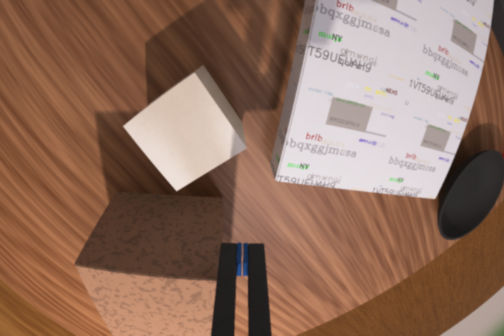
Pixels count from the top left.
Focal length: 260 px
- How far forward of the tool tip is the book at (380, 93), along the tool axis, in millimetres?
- roughly 48 mm
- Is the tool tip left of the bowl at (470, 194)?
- yes
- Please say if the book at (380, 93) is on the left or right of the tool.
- right
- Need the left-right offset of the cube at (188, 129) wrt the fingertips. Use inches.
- left 1.0 in
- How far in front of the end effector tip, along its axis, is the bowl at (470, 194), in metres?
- roughly 0.082 m
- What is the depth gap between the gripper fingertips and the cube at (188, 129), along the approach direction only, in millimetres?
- roughly 21 mm
